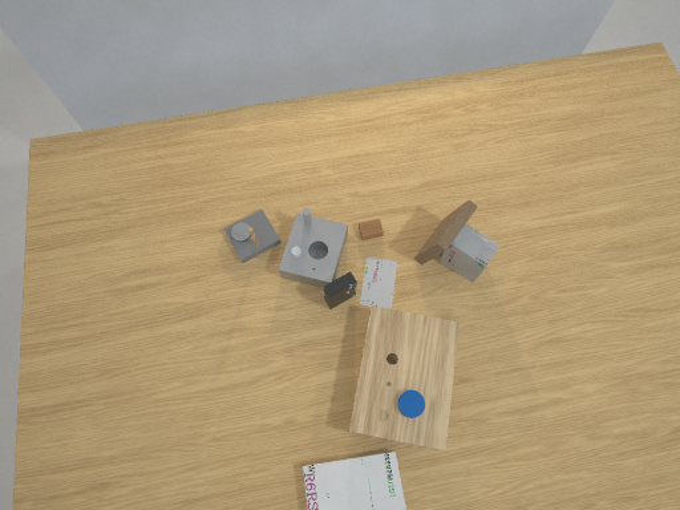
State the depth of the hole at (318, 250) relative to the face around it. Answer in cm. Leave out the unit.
3.5
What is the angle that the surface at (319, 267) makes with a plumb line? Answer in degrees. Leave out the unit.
90
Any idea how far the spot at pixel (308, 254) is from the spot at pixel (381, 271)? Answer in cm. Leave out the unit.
13.2
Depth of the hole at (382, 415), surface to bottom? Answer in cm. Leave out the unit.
0.3
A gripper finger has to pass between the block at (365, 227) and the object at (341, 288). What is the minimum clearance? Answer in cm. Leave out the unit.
8.6
